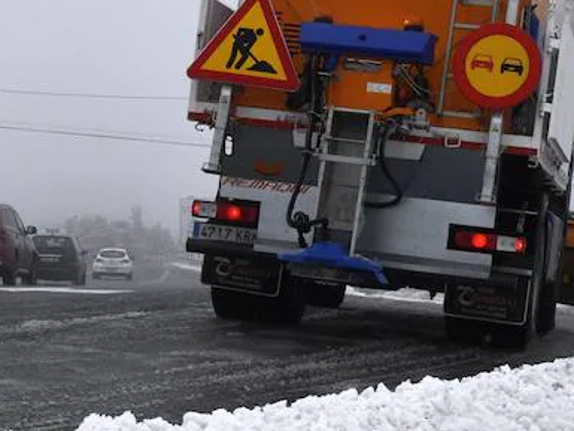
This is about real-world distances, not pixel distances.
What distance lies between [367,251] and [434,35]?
6.24ft

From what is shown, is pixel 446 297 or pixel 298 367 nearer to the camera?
pixel 298 367

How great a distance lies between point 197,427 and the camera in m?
5.53

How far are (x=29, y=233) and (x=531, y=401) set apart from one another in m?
22.5

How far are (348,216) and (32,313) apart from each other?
387cm

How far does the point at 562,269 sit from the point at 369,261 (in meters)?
6.26

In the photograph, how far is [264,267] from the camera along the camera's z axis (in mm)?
11846

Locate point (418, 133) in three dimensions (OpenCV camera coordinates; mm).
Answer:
(1098, -687, 10801)

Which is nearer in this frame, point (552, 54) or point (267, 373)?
point (267, 373)

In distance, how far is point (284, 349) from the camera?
10.6 meters

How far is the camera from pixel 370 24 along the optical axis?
36.4ft

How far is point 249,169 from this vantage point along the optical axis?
1114 cm

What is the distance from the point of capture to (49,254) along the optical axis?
35.1 meters

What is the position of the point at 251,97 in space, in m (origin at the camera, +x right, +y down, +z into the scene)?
(-0.31, -1.03, 11.15)

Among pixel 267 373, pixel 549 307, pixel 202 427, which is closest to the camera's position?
pixel 202 427

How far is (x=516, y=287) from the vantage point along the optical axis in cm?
1124

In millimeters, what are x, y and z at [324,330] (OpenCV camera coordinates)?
(369, 1143, 12697)

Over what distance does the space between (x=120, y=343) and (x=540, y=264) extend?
450 centimetres

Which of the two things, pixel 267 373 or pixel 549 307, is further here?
pixel 549 307

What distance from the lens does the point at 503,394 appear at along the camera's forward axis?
7.25 meters

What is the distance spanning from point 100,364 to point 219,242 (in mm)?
2570

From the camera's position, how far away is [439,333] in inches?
523

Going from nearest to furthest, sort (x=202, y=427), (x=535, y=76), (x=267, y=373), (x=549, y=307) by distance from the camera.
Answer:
(x=202, y=427) → (x=267, y=373) → (x=535, y=76) → (x=549, y=307)
